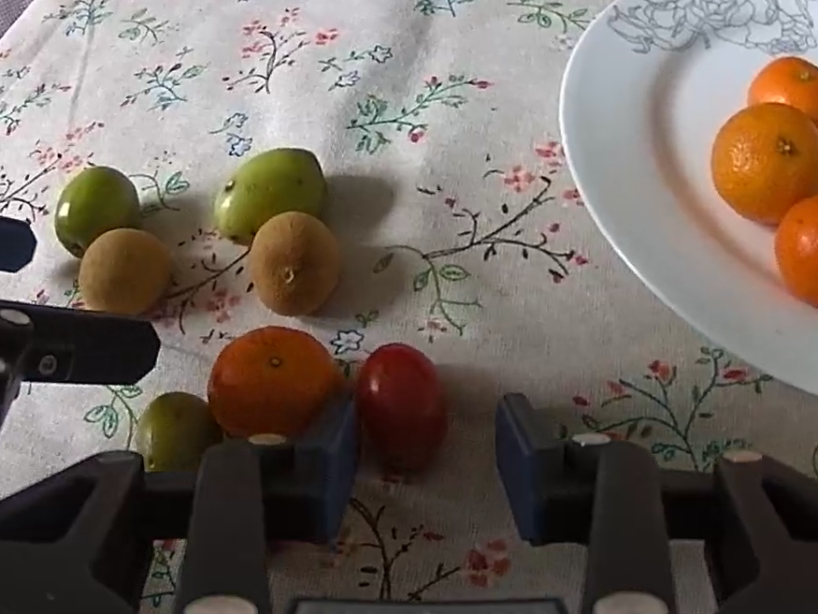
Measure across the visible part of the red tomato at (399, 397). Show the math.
Physical span ~ 3.1 cm
Opposite edges: (391, 345), (412, 471)
Apparent span = sqrt((412 - 391)**2 + (471 - 345)**2) = 128 px
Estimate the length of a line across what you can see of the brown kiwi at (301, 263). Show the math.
Physical span ~ 2.7 cm
Opposite edges: (248, 263), (340, 263)
Apparent span = 340 - 248 = 92 px
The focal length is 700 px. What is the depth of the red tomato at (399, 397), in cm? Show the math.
Distance from the camera = focal length * physical span / apparent span = 700 * 3.1 / 128 = 17.0 cm
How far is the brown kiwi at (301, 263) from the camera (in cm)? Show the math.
Distance from the camera = focal length * physical span / apparent span = 700 * 2.7 / 92 = 20.5 cm
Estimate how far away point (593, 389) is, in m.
0.172
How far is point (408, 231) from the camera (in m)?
0.215
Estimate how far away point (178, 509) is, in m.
0.087
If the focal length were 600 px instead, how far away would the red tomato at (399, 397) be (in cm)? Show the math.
Distance from the camera = focal length * physical span / apparent span = 600 * 3.1 / 128 = 14.5 cm
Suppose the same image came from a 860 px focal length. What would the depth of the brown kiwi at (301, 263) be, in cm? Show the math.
Distance from the camera = focal length * physical span / apparent span = 860 * 2.7 / 92 = 25.2 cm
